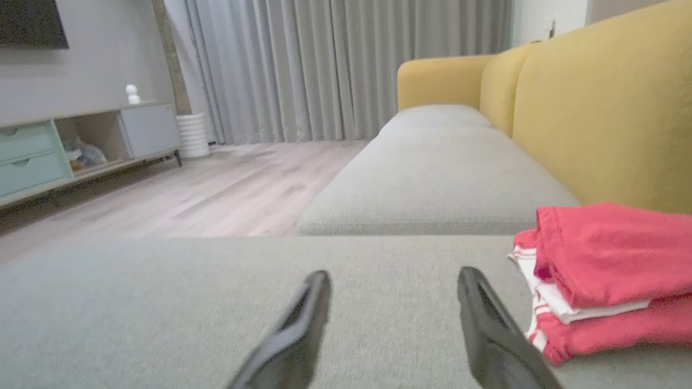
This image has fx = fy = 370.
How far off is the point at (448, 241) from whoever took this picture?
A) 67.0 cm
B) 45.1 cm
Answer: B) 45.1 cm
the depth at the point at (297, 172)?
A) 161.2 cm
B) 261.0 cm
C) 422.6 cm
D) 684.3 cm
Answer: B) 261.0 cm
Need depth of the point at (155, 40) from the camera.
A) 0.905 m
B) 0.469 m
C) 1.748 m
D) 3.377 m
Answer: D) 3.377 m
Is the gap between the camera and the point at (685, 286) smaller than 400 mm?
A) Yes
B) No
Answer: A) Yes
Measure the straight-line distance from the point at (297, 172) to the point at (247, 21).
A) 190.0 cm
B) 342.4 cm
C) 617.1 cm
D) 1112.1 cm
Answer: A) 190.0 cm
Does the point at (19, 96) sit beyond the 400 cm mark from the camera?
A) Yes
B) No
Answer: B) No
